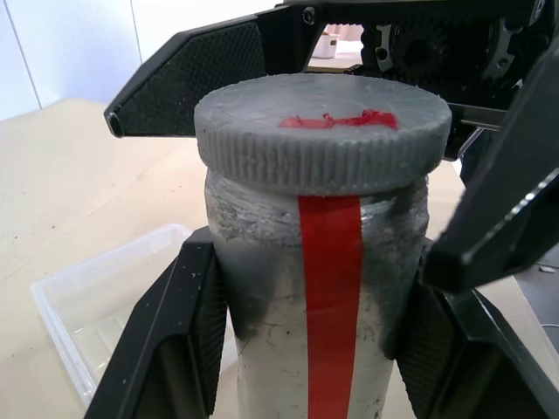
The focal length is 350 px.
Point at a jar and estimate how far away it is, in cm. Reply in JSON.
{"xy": [319, 297], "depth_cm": 6.2}
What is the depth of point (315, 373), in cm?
7.1
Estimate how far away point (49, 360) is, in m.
0.19
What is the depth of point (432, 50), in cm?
10.2
